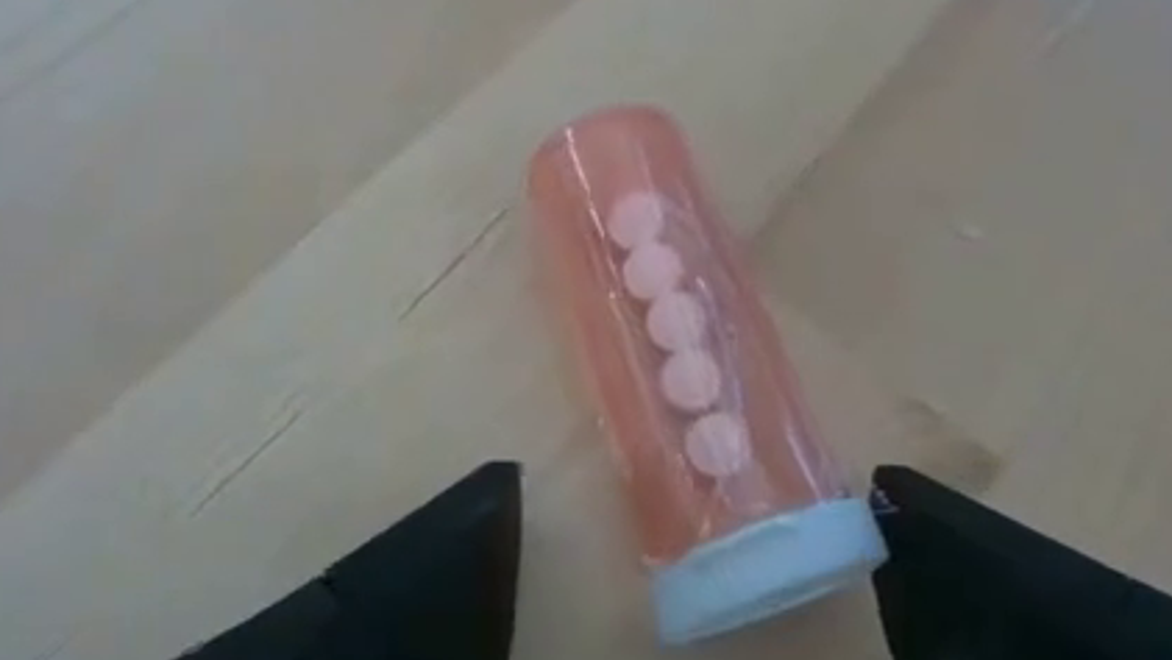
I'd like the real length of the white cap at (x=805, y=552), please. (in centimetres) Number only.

2.6

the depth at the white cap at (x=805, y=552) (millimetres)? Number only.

91

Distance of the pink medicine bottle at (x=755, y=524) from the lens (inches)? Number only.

3.8

